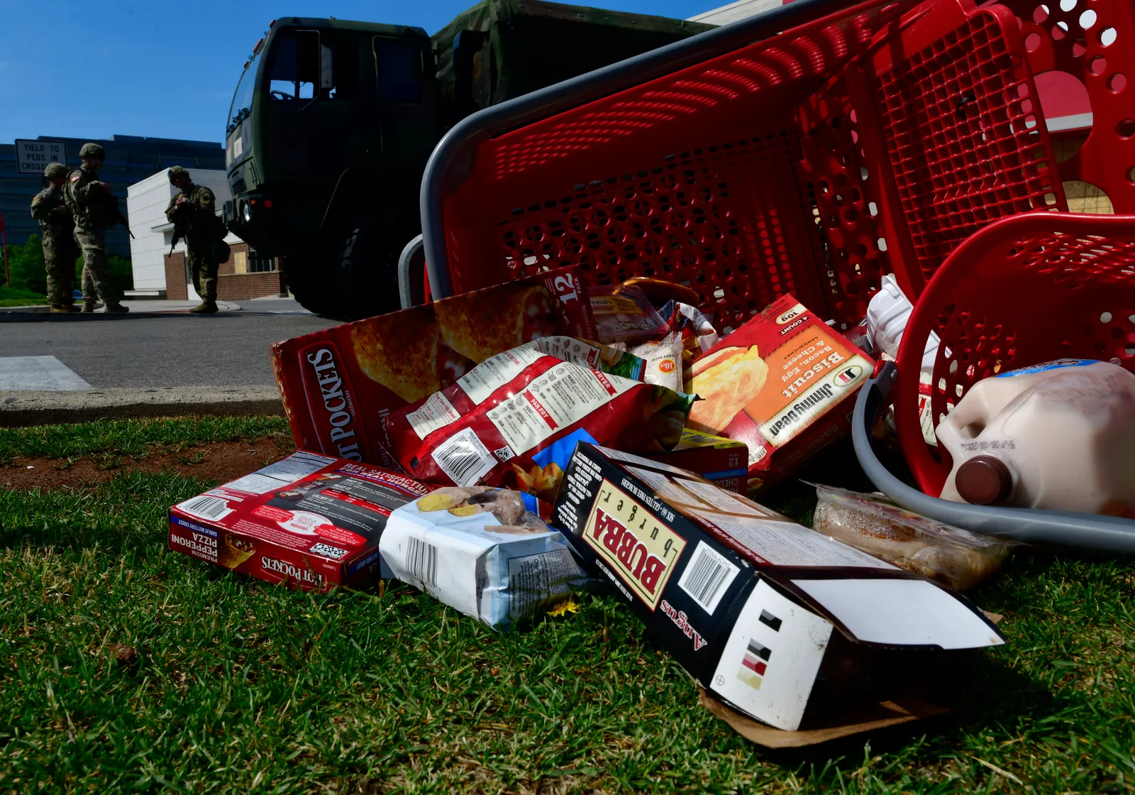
Q: The orange jimmy dean box at x=779, y=389 and the bubba burger box at x=754, y=590: which of them is farther from the lens?
A: The orange jimmy dean box
Q: Width across the orange jimmy dean box at x=779, y=389, please.
A: 13.8 centimeters
Q: Using depth, how far is the orange jimmy dean box at x=779, y=389 from the bubba burger box at x=754, y=590?
A: 41.3 centimeters
